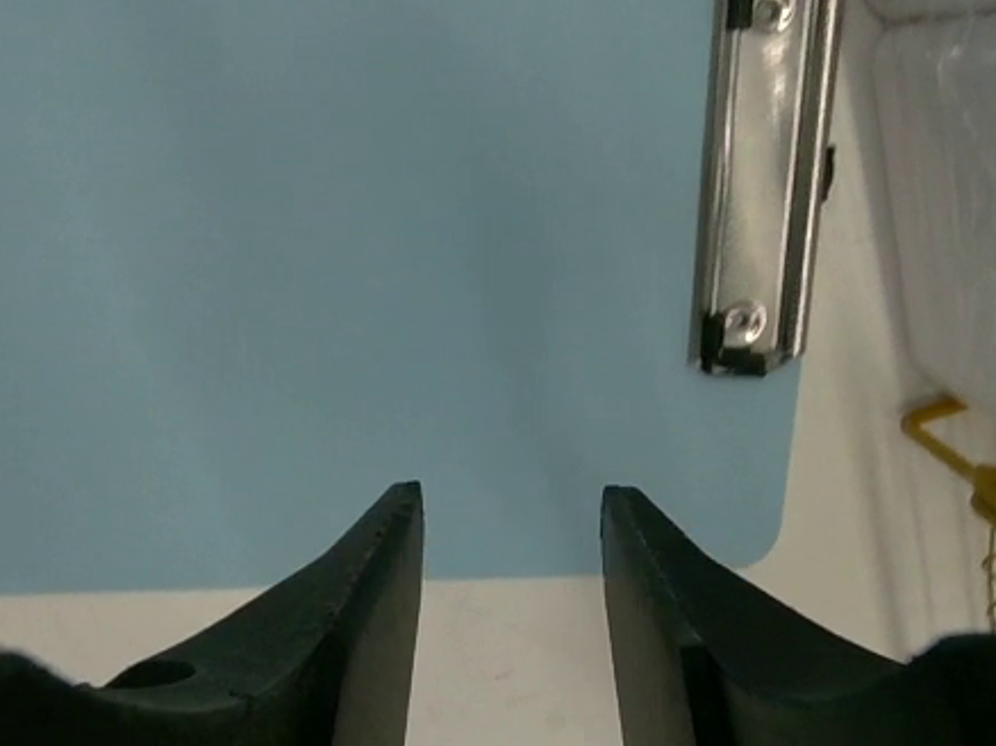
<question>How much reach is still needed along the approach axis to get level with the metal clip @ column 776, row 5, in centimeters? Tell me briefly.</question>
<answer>11.3 centimetres in the pointing direction.</answer>
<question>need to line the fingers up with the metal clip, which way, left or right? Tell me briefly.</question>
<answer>That's right.</answer>
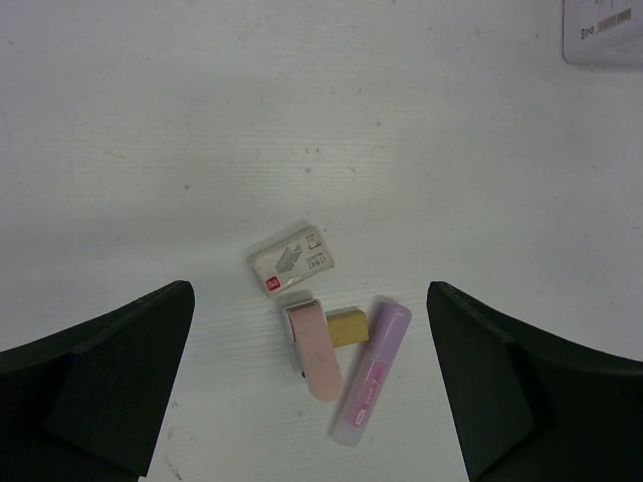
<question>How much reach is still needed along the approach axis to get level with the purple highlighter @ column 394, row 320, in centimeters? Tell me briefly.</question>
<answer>6.3 centimetres in the pointing direction.</answer>
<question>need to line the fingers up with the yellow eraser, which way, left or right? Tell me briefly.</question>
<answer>That's right.</answer>
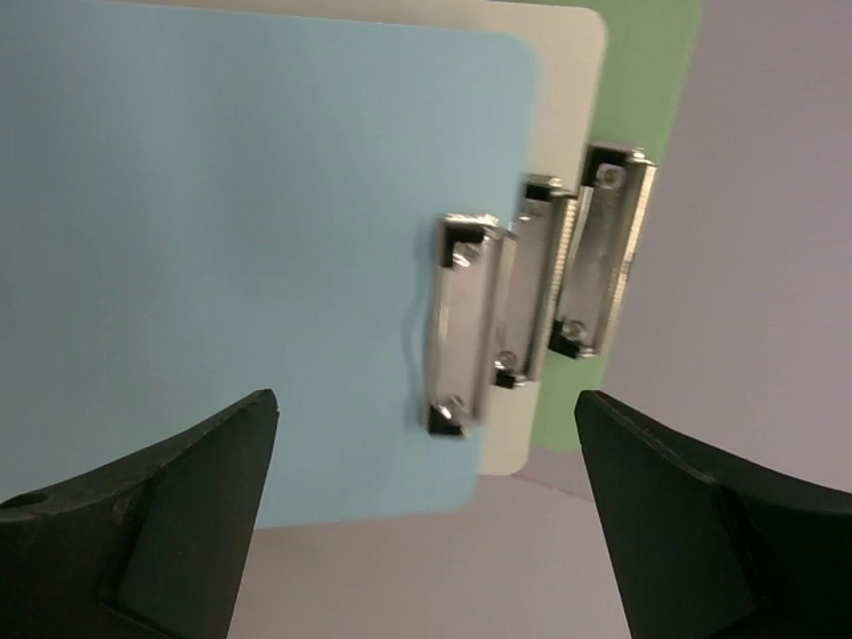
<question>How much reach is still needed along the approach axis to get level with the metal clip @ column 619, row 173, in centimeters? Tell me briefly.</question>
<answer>10.7 centimetres in the pointing direction.</answer>
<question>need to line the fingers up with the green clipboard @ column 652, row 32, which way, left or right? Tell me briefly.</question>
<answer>That's right.</answer>
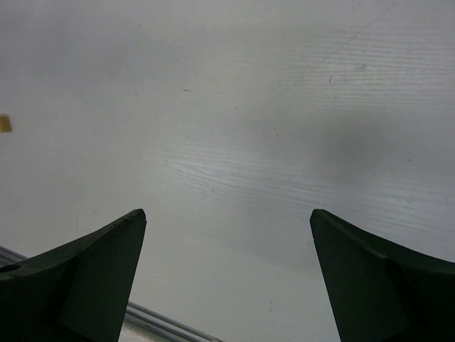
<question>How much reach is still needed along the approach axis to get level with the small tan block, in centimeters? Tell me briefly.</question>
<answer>22.6 centimetres in the pointing direction.</answer>
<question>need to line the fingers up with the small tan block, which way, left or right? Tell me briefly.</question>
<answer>That's left.</answer>
